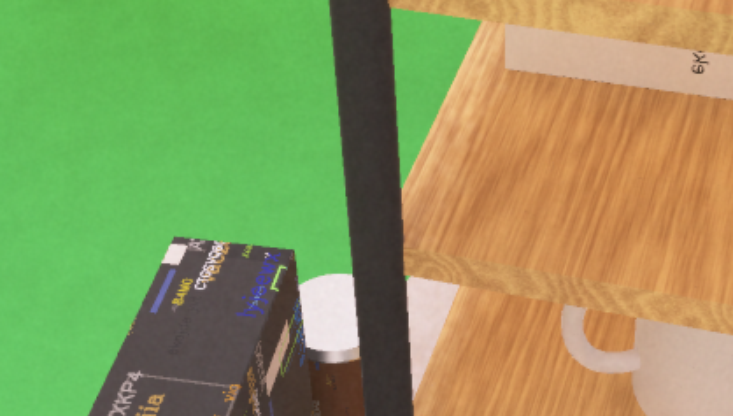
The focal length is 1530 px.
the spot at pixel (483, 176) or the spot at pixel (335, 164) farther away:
The spot at pixel (335, 164)
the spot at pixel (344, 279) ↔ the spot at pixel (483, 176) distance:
20.1cm
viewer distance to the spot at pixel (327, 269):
193.7cm
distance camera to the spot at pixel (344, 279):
83.3cm
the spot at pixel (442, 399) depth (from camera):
73.0cm
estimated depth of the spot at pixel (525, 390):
73.1cm
